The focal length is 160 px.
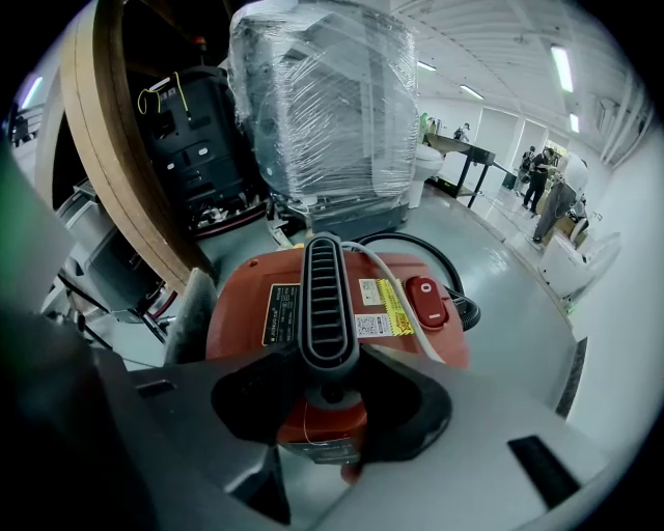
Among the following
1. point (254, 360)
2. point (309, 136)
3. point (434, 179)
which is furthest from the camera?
point (434, 179)

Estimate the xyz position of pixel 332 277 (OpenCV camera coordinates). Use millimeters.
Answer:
(0, 8, 104)

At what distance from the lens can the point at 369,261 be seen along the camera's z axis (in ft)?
0.475

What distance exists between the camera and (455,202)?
4.043ft

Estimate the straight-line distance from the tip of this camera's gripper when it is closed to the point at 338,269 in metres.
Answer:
0.052

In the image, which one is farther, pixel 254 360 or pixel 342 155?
pixel 342 155

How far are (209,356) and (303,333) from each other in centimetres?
10.2

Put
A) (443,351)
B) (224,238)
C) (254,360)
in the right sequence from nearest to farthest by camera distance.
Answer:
(254,360) < (443,351) < (224,238)

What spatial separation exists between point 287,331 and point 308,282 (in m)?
0.054

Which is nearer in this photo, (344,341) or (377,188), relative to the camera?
(344,341)

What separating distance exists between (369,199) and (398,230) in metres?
0.339

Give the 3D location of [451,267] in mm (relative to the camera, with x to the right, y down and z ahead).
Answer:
(597, 5, 678)

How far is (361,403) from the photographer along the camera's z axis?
81 mm

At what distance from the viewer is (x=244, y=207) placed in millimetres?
953

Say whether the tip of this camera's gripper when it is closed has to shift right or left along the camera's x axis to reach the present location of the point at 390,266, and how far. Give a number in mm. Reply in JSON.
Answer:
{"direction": "right", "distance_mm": 68}

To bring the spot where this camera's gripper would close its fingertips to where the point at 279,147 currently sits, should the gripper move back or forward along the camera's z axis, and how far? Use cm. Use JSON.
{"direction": "forward", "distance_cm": 32.1}

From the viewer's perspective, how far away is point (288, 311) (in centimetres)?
12.5

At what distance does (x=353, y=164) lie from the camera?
0.504 m

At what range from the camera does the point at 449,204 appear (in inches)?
46.65

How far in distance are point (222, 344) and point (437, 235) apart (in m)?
1.091

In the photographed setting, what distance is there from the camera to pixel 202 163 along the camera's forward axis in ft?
2.083

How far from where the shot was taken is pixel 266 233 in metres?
0.906

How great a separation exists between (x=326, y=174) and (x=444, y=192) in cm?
156.3

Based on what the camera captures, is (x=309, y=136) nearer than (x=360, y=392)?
No

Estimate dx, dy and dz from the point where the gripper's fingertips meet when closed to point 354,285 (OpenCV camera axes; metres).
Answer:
(0.027, -0.034, 0.039)

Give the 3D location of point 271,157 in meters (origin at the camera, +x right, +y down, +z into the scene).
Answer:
(-0.228, -0.404, 0.490)

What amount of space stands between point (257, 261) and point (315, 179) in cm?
45.8
